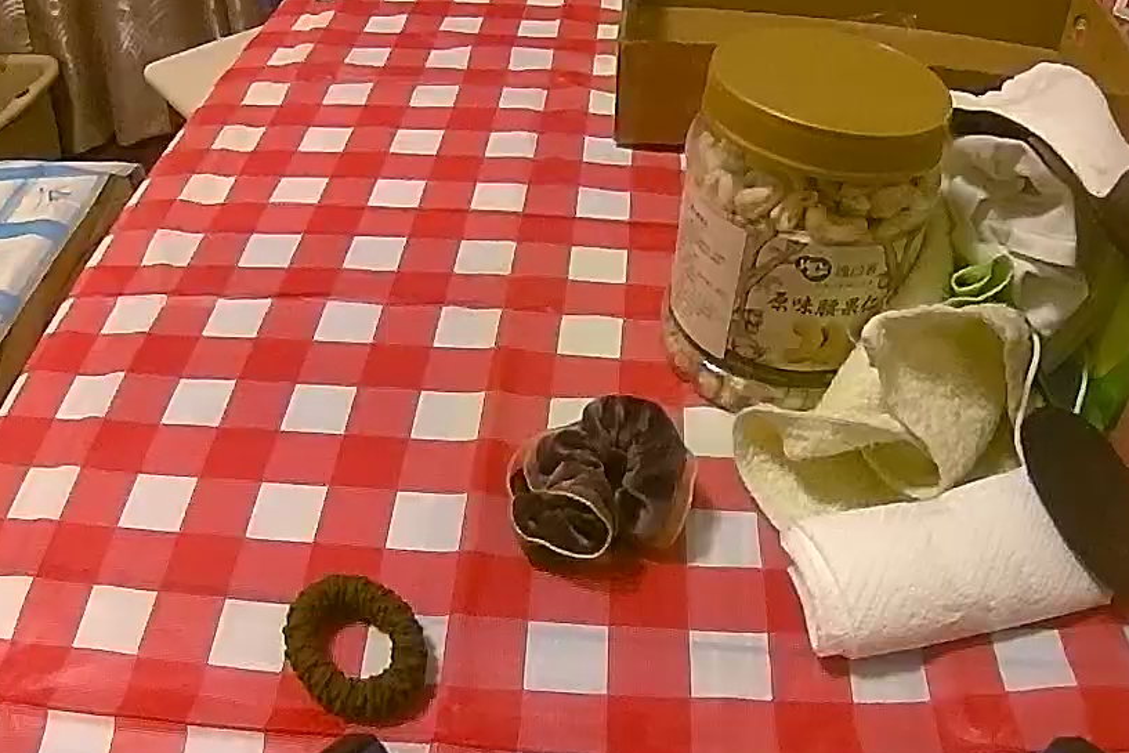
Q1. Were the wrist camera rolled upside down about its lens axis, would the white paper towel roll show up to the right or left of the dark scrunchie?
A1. left

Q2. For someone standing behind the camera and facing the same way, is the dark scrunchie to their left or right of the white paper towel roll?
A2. left

